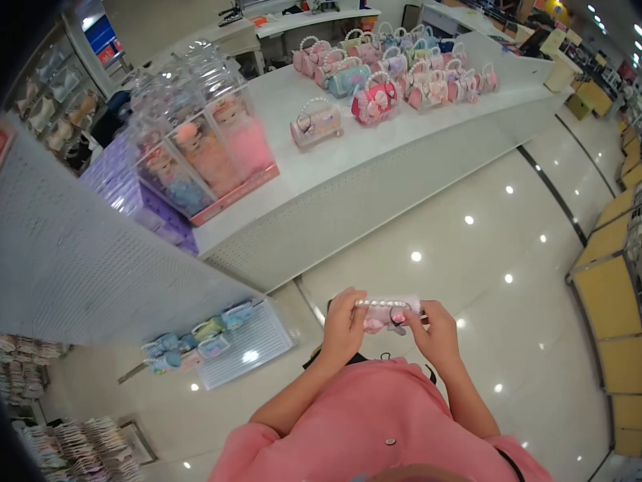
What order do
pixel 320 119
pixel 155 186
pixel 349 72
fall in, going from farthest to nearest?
pixel 349 72, pixel 320 119, pixel 155 186

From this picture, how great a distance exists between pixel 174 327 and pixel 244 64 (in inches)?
94.23

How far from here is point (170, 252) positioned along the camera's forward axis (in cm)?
50.7

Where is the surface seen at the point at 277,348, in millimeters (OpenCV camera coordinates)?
(-238, 555, 1186)

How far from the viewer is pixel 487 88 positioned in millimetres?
788

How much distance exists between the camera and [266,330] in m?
1.195

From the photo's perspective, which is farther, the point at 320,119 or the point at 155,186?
the point at 320,119

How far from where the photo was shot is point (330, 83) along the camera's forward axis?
0.755 meters

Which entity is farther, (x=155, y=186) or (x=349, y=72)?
(x=349, y=72)

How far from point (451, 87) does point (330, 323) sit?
98.1 cm

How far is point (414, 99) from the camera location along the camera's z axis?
736mm

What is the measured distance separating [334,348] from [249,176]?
0.474 m

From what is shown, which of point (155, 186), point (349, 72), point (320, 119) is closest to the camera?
point (155, 186)

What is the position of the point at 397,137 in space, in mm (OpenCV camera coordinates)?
(241, -340, 723)

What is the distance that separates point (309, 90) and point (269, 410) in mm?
1065

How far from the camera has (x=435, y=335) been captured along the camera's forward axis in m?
0.358

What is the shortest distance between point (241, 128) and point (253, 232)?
13.29 inches

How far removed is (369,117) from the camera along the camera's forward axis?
685mm

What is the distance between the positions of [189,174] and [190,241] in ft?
0.596

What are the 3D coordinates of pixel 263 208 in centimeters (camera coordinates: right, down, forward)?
(-16.0, -9.1, 66.8)

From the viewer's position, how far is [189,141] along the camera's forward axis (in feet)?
1.359

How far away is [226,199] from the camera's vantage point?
2.072 ft
